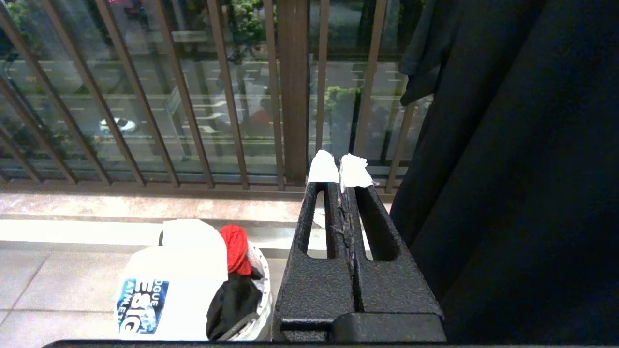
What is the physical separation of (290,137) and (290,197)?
0.25 m

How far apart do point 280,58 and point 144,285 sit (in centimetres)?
69.4

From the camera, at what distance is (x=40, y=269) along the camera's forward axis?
1.25m

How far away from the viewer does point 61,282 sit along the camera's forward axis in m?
1.22

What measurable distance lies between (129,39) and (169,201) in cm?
58.1

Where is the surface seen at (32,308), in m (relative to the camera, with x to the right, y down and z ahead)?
(-1.031, 0.502, 1.157)

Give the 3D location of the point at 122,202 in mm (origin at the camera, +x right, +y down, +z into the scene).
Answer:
(-693, 110, 1152)

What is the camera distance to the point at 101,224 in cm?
119.6

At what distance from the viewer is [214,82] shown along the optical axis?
872 millimetres

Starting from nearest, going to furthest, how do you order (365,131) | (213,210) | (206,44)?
(206,44)
(365,131)
(213,210)

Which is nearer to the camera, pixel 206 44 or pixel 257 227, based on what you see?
pixel 206 44

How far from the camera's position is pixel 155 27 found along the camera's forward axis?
760mm

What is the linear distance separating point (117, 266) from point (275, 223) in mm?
710

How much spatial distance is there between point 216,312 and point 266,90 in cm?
61.9

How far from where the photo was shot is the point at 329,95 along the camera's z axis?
35.01 inches

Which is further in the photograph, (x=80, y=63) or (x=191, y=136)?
(x=191, y=136)

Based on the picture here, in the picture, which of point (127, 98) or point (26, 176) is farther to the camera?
point (26, 176)

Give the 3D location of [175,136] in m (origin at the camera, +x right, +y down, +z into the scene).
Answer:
(-0.439, -0.120, 1.018)

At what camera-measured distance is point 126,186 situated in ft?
3.77

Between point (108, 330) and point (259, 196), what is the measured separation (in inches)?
28.33

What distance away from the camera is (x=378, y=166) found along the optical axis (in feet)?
3.56

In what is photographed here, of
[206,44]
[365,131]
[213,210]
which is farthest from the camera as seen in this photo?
[213,210]

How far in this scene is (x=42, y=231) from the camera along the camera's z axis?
4.059 feet
